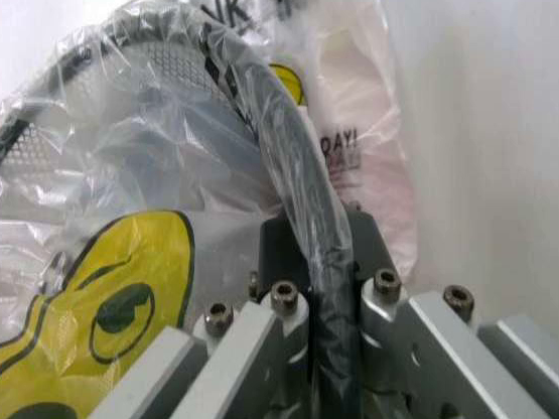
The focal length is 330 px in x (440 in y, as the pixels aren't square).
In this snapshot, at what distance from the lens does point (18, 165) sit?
0.163 metres

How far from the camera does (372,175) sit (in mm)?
339

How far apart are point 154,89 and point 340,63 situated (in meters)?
0.215

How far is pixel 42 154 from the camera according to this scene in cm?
16.3

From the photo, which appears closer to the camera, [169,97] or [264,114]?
[264,114]

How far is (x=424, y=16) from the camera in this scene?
345mm

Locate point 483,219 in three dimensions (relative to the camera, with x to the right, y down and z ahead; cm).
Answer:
(23.4, 0.8, 37.7)

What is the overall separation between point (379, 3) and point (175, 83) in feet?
0.684

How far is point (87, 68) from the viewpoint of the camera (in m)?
0.147

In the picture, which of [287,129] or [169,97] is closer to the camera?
[287,129]

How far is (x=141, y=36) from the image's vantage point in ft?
0.441

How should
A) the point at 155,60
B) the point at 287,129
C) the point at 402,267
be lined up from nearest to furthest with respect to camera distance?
the point at 287,129 < the point at 155,60 < the point at 402,267

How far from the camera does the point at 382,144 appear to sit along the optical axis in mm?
317

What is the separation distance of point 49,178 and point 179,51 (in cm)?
9.3

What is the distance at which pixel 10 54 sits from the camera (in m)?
0.498

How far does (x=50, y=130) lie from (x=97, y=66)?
0.127 ft

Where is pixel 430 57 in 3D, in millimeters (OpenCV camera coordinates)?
(162, -122, 352)

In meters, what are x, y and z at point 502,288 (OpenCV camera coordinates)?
(0.264, 0.070, 0.391)

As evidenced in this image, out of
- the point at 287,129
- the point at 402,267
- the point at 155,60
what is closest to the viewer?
the point at 287,129

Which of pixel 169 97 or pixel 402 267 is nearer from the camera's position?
pixel 169 97

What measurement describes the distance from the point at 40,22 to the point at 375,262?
572 mm

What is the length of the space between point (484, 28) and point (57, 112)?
378 millimetres

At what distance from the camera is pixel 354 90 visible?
320 millimetres
